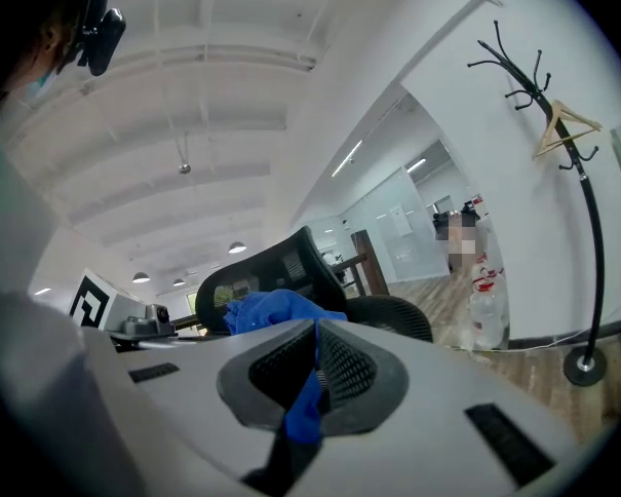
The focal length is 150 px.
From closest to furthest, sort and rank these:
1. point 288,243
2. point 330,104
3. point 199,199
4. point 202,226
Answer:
point 288,243, point 330,104, point 199,199, point 202,226

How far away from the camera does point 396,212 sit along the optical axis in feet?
10.017

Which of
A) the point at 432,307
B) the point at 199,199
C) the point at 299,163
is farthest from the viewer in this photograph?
the point at 199,199

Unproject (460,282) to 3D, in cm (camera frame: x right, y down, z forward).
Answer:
(233.5, 55.9, 181.7)

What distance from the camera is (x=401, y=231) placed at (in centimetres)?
306.3

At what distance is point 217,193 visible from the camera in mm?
3429

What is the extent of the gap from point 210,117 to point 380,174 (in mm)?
3370

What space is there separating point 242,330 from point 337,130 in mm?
1879

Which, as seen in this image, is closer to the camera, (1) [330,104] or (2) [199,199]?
(1) [330,104]

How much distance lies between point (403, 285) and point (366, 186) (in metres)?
2.447

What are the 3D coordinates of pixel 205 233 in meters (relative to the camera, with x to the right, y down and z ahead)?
(-3.515, -0.481, 4.685)

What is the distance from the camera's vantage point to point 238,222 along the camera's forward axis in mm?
4894

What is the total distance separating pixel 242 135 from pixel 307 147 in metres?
1.341

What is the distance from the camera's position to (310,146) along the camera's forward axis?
190.6cm

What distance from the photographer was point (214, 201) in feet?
11.887

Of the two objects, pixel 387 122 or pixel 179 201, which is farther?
pixel 179 201

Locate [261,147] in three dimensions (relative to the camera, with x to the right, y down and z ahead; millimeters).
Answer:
(-1007, -2021, 2724)

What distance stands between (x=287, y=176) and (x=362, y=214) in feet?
7.179

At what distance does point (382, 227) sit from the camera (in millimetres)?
3490

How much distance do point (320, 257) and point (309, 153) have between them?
2246 millimetres

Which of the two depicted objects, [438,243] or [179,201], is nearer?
[438,243]

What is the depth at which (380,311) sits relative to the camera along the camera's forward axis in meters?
0.194

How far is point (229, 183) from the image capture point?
329.5 centimetres
